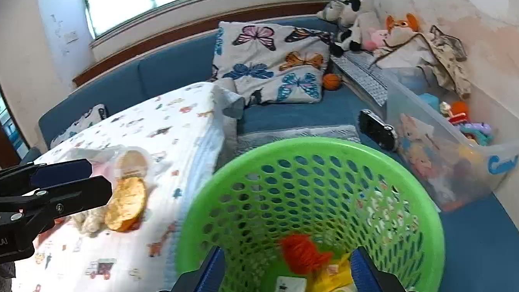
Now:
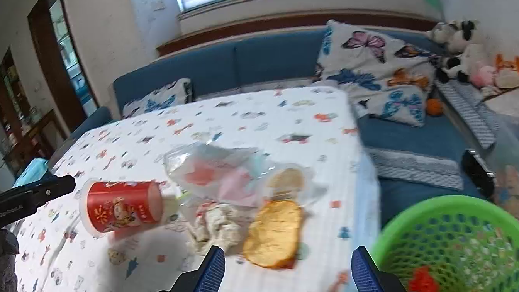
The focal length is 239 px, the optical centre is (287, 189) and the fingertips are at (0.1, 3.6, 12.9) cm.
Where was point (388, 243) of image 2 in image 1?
[209, 192]
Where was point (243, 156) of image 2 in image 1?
[109, 153]
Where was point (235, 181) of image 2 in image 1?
[102, 173]
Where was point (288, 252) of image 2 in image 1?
[133, 215]
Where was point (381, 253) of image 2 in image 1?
[201, 201]
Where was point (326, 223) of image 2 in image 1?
[165, 189]
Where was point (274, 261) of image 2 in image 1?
[120, 223]
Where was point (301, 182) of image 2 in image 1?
[145, 161]
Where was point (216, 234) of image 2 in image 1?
[86, 212]
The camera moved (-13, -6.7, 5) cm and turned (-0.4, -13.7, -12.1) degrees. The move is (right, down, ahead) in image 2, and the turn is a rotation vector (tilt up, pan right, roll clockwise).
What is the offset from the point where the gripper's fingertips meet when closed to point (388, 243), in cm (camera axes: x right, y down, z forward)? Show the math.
In image 1: (209, 192)
Lens distortion: too large to triangulate
Estimated depth: about 22.9 cm
Right of the camera: about 10.5 cm
Down from the camera: about 5.6 cm
From the fingertips = (right, down, depth) - fingertips = (10.5, 5.6, 22.9) - (0.1, 3.6, 12.9) = (10.4, 2.0, 10.0) cm
Would closing now pinch that exact spot? no
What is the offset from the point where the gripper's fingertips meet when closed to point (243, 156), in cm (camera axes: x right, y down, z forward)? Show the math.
In image 1: (109, 153)
Lens distortion: too large to triangulate
Estimated depth: about 30.3 cm
Right of the camera: about -5.8 cm
Down from the camera: about -4.2 cm
From the fingertips = (right, down, depth) - fingertips = (-5.8, -4.2, 30.3) - (0.1, 3.6, 12.9) = (-5.9, -7.8, 17.4) cm
Would closing now pinch that exact spot? no
